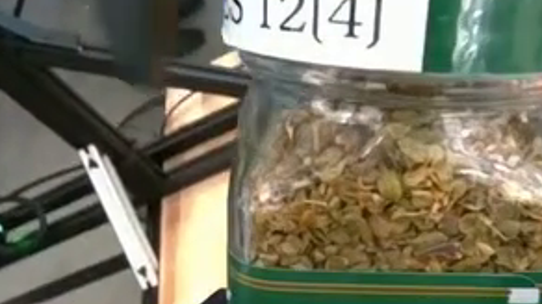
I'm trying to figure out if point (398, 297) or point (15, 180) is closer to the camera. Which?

Point (398, 297).

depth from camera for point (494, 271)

6.3 centimetres.

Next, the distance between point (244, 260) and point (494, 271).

2.8 centimetres.

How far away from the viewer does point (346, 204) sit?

6.3 centimetres.

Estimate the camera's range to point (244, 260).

7.0 centimetres.

